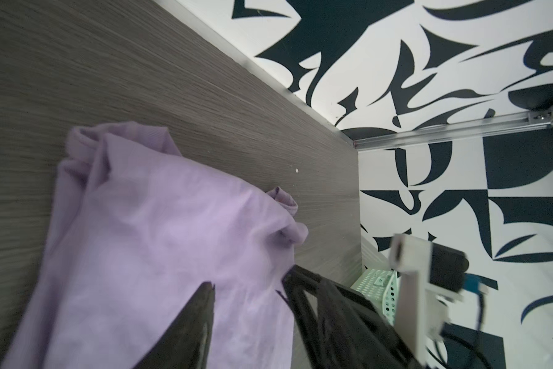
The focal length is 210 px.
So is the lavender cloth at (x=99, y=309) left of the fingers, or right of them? left
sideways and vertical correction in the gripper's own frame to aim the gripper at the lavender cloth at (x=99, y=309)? 98 mm left, 35 mm down
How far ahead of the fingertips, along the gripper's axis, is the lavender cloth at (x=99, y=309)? about 18 mm
